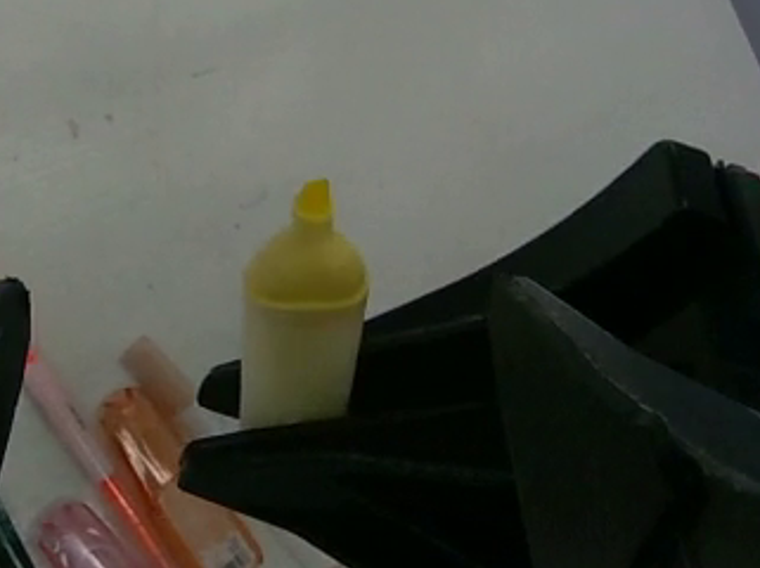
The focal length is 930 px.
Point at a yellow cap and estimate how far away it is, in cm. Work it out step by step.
Pixel: (311, 270)
Endpoints: (244, 283), (344, 238)
Span in the image = √((344 - 244)² + (283 - 238)²) = 110 px
Physical span ≈ 2.1 cm
Depth = focal length × physical span / span in the image = 930 × 2.1 / 110 = 17.8 cm
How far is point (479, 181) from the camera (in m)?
0.459
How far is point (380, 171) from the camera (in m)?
0.429
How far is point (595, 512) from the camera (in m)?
0.098
